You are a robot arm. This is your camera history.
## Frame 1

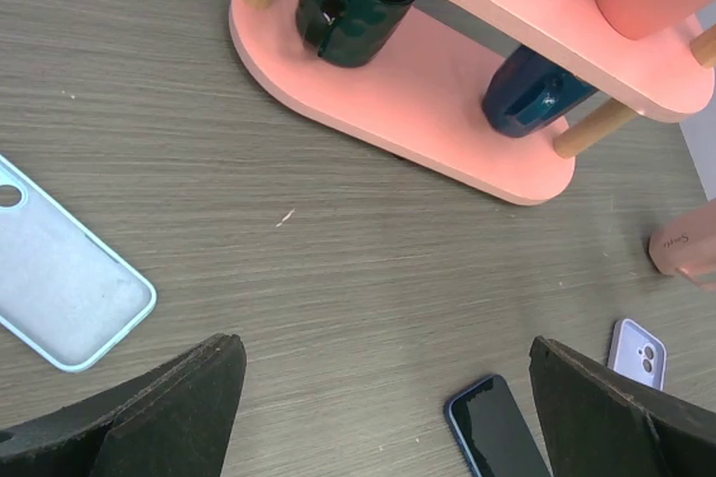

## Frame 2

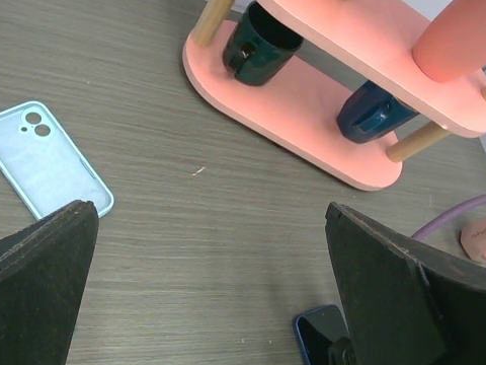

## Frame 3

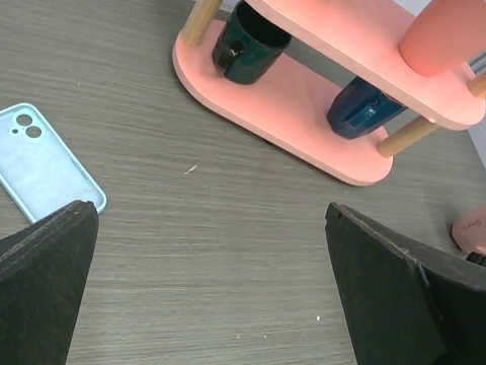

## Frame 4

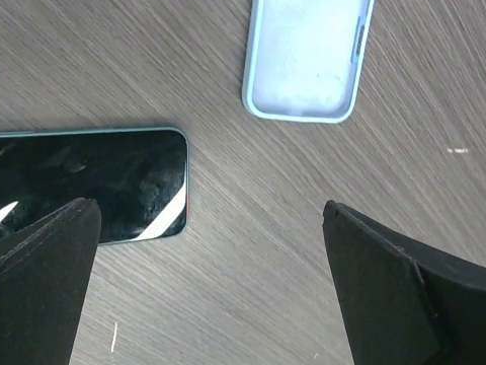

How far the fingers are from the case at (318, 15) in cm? roughly 15.7cm
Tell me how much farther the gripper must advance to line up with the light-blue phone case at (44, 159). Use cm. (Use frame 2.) roughly 19.1cm
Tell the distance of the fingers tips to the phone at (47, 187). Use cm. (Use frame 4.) roughly 11.4cm
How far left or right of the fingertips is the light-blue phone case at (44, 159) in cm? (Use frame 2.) left by 18.0cm
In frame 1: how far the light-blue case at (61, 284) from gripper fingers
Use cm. roughly 27.5cm
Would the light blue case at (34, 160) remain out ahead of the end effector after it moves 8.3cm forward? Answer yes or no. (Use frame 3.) yes
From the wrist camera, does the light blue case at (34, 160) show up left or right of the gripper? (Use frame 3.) left
